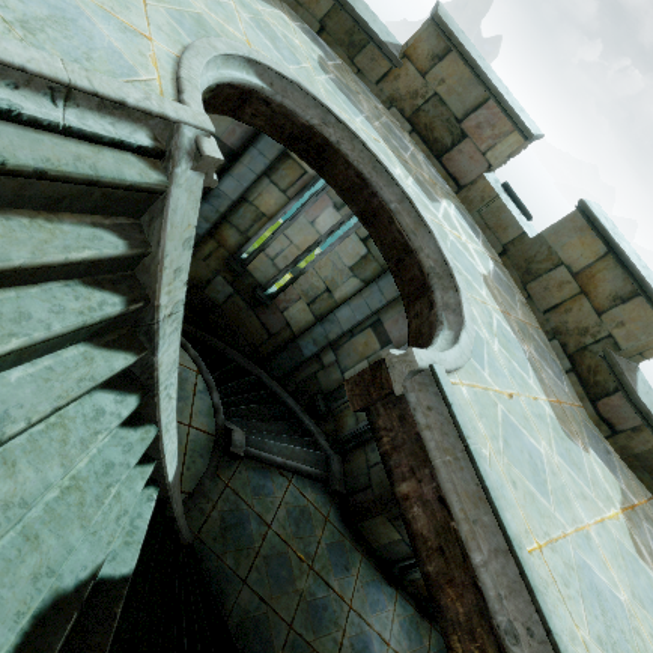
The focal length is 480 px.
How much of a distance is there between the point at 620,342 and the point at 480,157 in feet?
11.5

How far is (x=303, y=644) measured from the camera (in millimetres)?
6884

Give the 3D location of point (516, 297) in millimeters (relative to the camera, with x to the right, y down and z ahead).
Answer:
(2800, -455, 7277)

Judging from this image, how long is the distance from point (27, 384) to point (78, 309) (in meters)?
0.47

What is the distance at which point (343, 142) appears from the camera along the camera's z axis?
5.63m

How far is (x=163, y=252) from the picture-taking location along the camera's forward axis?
288 cm

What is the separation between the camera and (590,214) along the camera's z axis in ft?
23.2

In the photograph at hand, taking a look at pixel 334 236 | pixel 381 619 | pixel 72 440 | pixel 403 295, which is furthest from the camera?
pixel 334 236

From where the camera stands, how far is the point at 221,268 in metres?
10.4

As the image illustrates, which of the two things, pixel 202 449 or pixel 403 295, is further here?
pixel 202 449

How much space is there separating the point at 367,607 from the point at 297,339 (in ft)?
16.3

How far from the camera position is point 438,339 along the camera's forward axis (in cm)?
450

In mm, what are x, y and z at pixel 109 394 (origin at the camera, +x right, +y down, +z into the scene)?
(-1420, 438, 3081)

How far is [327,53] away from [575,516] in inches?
263

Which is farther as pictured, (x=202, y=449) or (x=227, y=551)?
(x=202, y=449)

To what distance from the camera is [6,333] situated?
2.24 metres

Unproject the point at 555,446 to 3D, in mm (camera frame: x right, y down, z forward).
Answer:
(2224, 1152, 4872)

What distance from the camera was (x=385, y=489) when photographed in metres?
8.26

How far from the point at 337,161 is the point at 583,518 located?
4438mm

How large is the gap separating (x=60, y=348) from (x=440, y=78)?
7.16 meters

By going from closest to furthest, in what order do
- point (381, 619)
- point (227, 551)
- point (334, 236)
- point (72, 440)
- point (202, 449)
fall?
point (72, 440), point (227, 551), point (202, 449), point (381, 619), point (334, 236)

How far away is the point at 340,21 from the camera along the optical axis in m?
7.15

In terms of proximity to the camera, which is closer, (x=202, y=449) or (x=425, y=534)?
(x=425, y=534)
